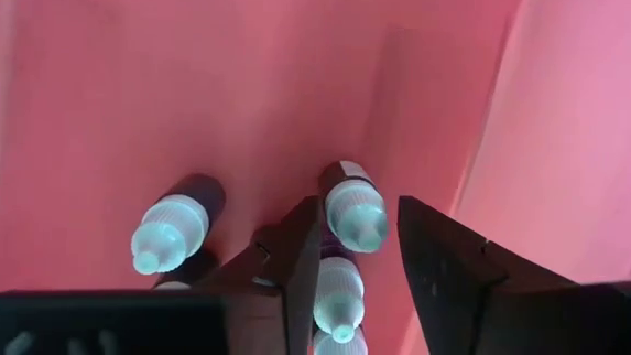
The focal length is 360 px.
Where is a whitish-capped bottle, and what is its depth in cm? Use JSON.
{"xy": [352, 214], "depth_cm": 9.6}
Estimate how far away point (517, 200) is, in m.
0.149
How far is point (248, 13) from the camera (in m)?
0.122
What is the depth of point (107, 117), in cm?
12.4
